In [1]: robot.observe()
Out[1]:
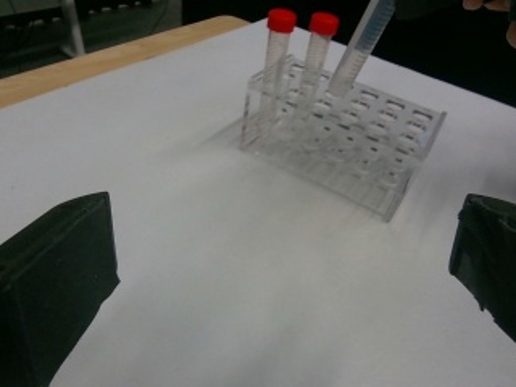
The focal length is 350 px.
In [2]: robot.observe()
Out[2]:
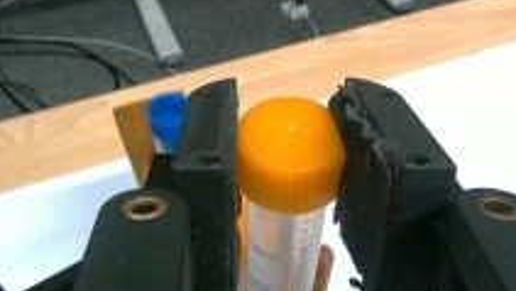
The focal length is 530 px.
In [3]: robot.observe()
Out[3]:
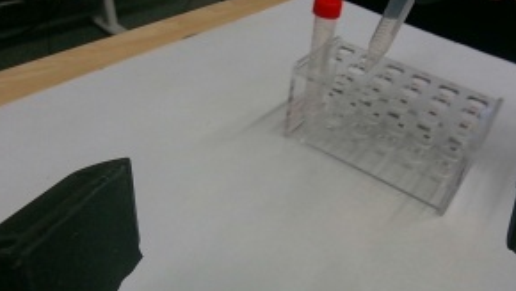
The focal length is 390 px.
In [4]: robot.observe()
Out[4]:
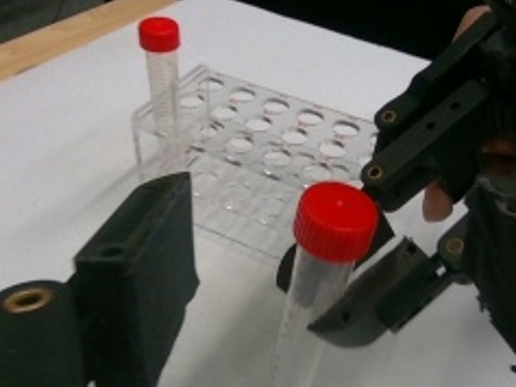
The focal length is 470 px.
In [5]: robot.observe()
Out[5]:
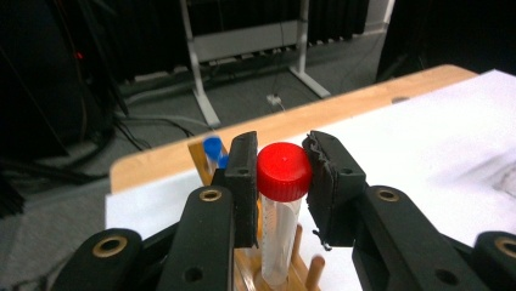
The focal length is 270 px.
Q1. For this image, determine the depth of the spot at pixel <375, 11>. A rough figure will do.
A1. Approximately 251 centimetres.

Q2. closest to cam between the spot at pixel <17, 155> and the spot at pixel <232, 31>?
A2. The spot at pixel <17, 155>.

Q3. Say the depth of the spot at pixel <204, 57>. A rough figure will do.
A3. Approximately 165 centimetres.

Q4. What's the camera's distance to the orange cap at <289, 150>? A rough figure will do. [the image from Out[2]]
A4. Approximately 9 centimetres.

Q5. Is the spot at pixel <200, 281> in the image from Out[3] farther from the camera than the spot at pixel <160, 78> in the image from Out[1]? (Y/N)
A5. N.

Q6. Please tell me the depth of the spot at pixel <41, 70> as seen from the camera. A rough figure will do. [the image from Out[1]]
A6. Approximately 44 centimetres.

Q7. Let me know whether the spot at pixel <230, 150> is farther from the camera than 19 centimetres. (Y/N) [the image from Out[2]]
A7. N.

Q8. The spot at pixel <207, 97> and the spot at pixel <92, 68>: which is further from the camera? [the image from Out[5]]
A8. The spot at pixel <207, 97>.

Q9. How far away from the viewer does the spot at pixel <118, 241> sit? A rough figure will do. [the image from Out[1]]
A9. Approximately 25 centimetres.

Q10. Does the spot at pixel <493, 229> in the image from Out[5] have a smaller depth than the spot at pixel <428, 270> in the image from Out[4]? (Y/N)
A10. N.

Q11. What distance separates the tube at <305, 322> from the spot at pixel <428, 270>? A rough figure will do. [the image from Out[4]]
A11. Approximately 4 centimetres.

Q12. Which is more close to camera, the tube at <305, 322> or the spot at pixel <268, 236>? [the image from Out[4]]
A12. The tube at <305, 322>.

